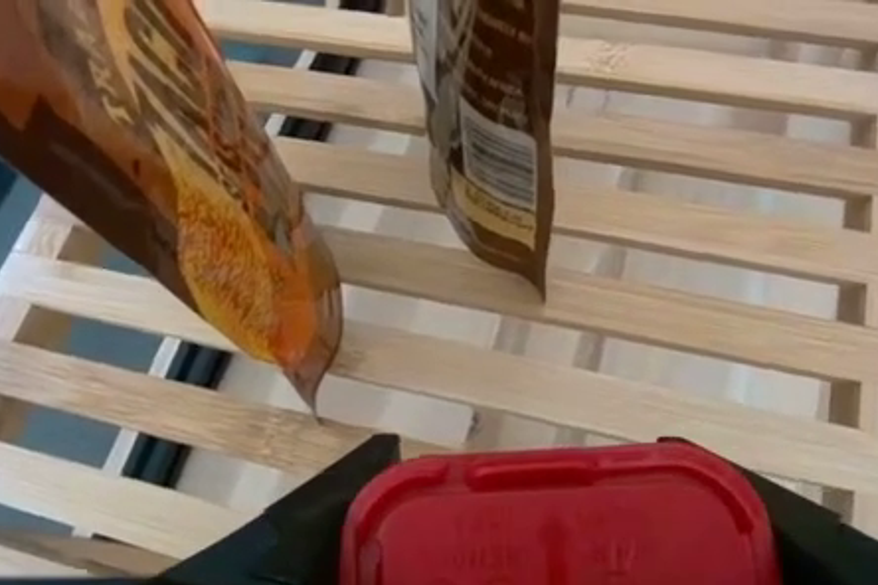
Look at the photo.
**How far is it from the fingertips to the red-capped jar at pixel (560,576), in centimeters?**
4.1

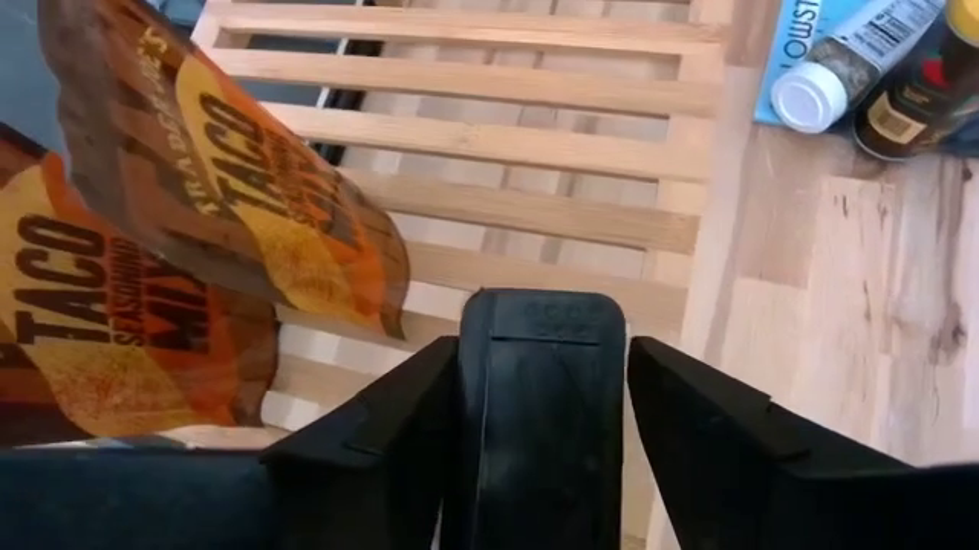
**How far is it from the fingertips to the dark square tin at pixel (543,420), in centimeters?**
2.8

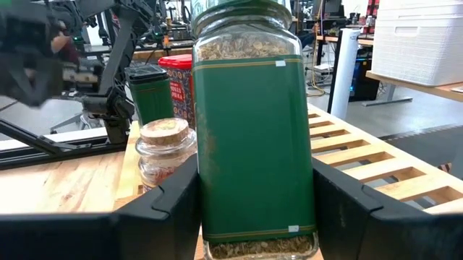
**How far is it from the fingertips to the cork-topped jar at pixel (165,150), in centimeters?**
5.8

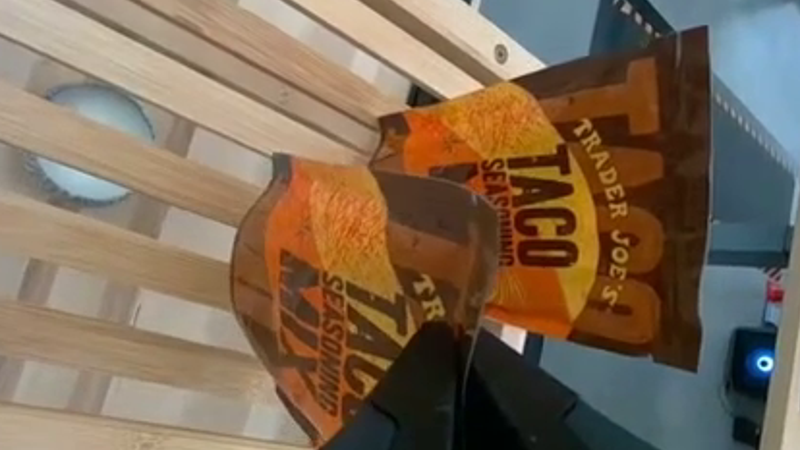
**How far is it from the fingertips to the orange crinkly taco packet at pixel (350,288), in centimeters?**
3.1

